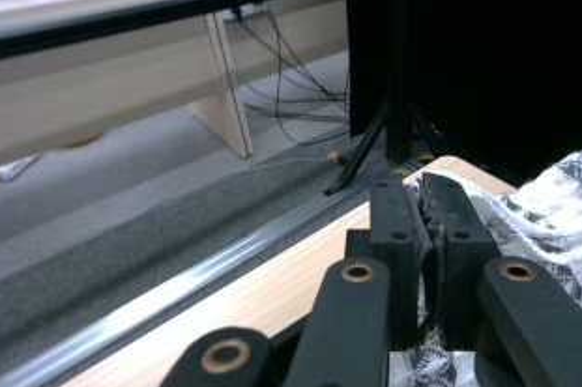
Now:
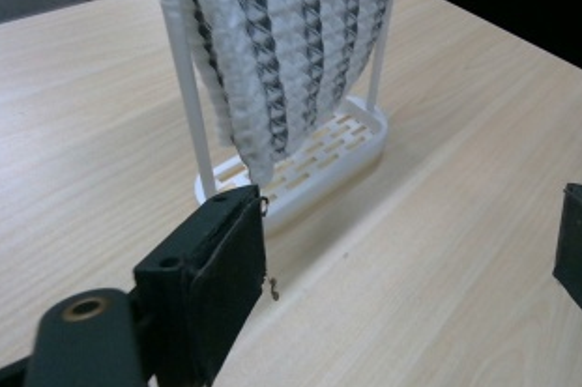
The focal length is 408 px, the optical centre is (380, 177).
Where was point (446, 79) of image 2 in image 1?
out of view
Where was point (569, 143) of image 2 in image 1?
out of view
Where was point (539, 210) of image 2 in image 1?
out of view
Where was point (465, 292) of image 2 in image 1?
out of view
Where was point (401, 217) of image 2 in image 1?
out of view
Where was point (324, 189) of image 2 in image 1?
out of view
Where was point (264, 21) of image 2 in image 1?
out of view
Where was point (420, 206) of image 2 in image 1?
out of view
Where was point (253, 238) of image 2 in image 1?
on the gripper
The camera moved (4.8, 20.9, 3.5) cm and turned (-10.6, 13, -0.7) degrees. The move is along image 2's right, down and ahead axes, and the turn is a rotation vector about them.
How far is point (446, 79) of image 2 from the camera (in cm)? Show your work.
Match in image 1: out of view, so can't triangulate
Depth ≈ 44.8 cm
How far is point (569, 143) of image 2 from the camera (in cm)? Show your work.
Match in image 1: out of view, so can't triangulate
Depth ≈ 40.9 cm
